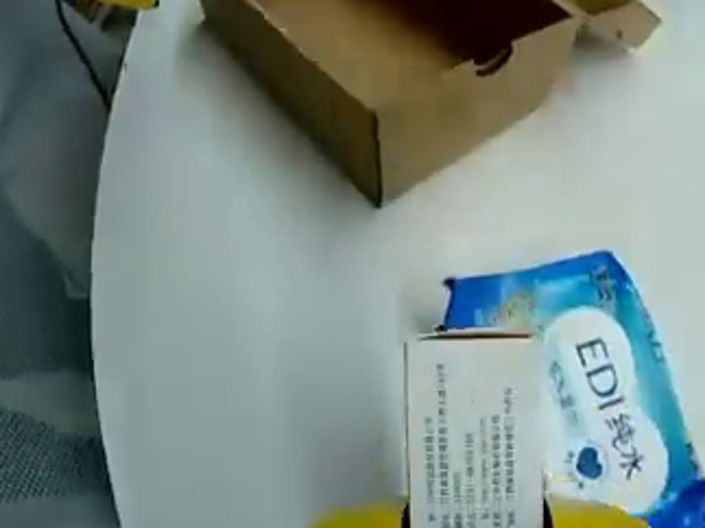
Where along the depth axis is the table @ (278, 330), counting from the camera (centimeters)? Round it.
26 cm
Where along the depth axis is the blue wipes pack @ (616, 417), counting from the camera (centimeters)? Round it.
18 cm
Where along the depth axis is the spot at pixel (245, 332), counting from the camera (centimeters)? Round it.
26 cm
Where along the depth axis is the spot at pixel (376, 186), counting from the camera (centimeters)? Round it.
26 cm
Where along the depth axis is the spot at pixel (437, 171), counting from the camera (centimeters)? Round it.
29 cm
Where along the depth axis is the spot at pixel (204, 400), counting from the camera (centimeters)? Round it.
25 cm
